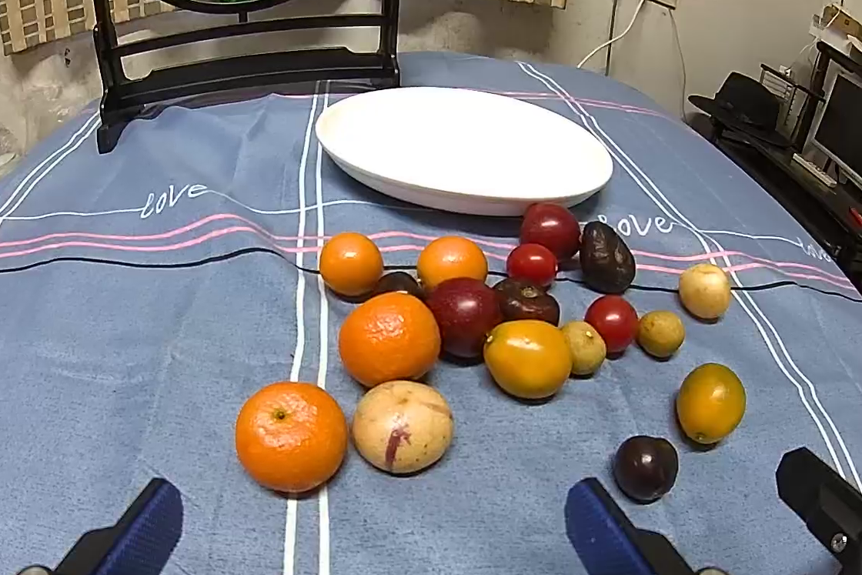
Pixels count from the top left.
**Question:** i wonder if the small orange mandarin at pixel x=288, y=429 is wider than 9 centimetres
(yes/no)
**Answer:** No.

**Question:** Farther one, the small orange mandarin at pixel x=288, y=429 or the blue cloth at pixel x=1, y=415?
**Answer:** The blue cloth.

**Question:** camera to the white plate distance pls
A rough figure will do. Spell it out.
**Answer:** Forty centimetres.

